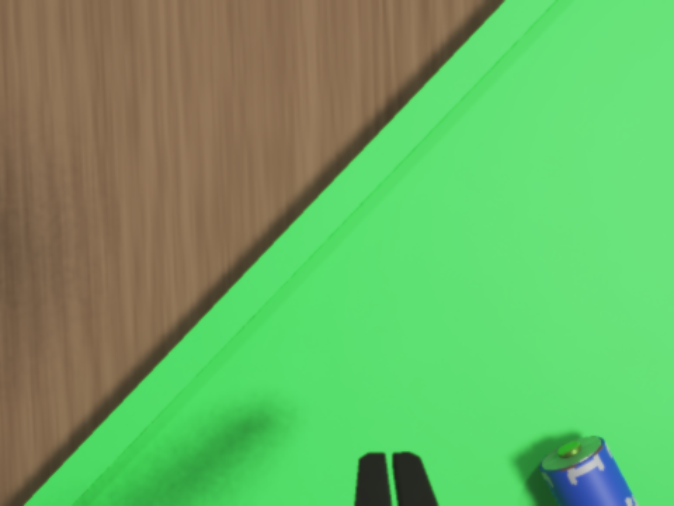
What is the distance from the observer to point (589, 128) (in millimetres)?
166

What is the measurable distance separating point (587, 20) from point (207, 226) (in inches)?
3.63

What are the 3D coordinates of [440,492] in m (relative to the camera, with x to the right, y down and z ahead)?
(0.022, 0.051, 0.170)

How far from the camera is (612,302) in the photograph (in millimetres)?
167

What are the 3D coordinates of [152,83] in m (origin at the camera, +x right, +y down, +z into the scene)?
(-0.041, -0.037, 0.174)

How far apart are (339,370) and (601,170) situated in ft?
0.229

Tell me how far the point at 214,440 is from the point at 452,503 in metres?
0.053

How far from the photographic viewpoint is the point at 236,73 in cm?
17.3

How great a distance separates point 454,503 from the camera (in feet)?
0.556

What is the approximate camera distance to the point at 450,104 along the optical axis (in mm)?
160

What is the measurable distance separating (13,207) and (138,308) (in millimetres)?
36

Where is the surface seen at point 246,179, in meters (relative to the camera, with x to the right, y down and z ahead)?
(-0.020, -0.016, 0.173)

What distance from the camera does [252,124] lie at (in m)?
0.173

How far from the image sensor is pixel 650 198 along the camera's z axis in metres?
0.166

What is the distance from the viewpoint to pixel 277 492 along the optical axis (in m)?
0.172

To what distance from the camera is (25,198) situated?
0.578 ft

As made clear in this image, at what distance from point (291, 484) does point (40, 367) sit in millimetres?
62
